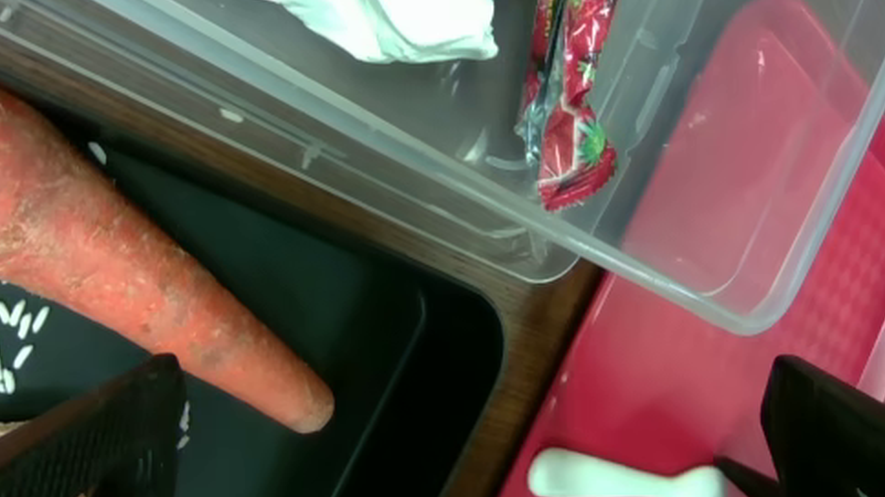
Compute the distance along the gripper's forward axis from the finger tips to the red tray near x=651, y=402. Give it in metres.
approximately 0.146 metres
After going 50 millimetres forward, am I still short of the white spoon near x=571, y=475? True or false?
true
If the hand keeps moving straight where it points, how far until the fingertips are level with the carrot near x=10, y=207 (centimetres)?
approximately 3.8 centimetres
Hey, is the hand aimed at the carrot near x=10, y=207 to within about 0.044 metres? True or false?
false
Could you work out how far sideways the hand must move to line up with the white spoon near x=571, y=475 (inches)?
right: 1.7 inches
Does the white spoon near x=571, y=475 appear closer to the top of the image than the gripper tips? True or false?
false
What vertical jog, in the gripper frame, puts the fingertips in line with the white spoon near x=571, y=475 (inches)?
down: 6.8 inches
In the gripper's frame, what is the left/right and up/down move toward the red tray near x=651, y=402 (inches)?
right: 3.4 inches, down: 6.4 inches
